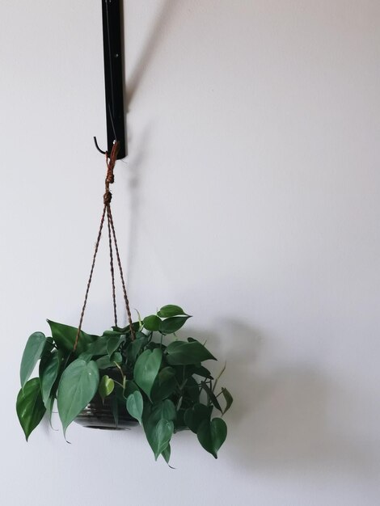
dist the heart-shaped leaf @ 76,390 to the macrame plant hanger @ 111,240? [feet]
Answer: 0.9 ft
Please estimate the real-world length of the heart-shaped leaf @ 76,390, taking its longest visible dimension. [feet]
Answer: 0.4 ft
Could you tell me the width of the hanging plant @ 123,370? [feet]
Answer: 1.0 ft
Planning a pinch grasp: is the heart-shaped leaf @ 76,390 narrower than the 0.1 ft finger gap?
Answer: no
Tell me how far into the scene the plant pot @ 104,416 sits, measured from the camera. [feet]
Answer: 4.6 ft
